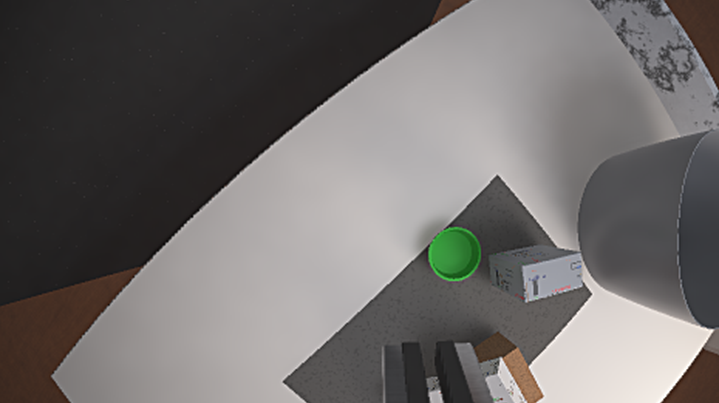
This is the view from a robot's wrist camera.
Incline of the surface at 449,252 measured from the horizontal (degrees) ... 0°
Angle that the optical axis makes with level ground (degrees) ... 88°
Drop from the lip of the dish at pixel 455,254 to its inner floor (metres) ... 0.016 metres
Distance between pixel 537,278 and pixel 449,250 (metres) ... 0.108 metres
